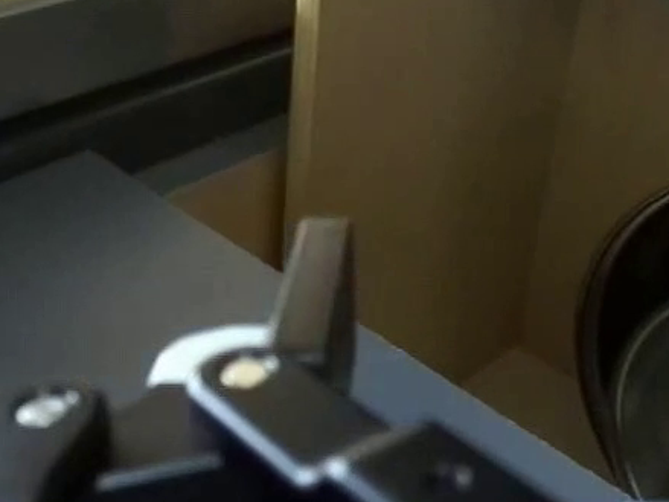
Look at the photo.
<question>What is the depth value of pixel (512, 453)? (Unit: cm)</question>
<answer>29.7 cm</answer>
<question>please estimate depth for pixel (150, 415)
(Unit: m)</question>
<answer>0.121 m</answer>
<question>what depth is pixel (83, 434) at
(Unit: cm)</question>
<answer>10.8 cm</answer>
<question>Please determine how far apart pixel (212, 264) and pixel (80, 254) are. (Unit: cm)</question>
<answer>4.1 cm</answer>
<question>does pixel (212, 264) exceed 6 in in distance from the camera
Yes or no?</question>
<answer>yes</answer>
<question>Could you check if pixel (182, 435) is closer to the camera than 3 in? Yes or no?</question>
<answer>no</answer>
